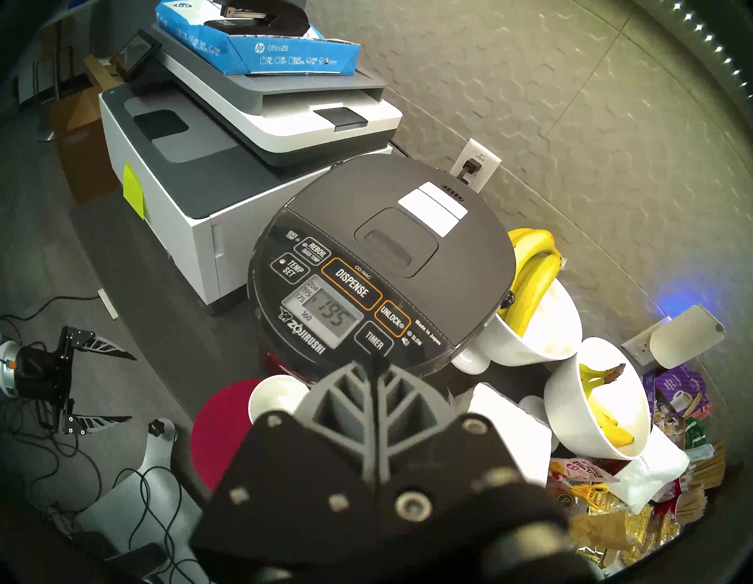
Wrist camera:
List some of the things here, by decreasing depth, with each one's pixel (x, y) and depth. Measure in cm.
1. white bowl: [554, 332]; 49.4 cm
2. yellow banana: [530, 267]; 45.9 cm
3. yellow banana: [534, 242]; 45.1 cm
4. yellow banana: [604, 417]; 44.2 cm
5. white napkin: [527, 439]; 43.8 cm
6. yellow banana: [518, 317]; 43.5 cm
7. white bowl: [569, 416]; 41.5 cm
8. yellow banana: [618, 436]; 41.5 cm
9. red round mat: [219, 428]; 38.1 cm
10. white bowl: [285, 393]; 37.9 cm
11. white printer: [213, 156]; 36.6 cm
12. blue paper ream: [311, 53]; 34.9 cm

